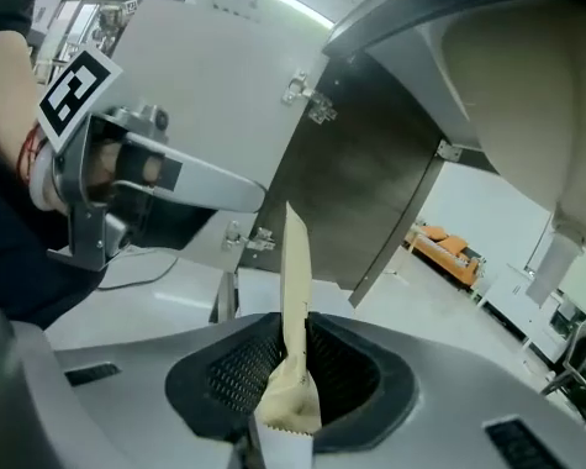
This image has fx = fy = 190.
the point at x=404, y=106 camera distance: 33 centimetres.
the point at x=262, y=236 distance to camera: 38 centimetres.
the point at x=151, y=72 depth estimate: 18 centimetres.
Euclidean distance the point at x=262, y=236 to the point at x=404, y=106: 44 centimetres.
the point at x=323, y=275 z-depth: 51 centimetres.
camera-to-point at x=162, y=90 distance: 20 centimetres.
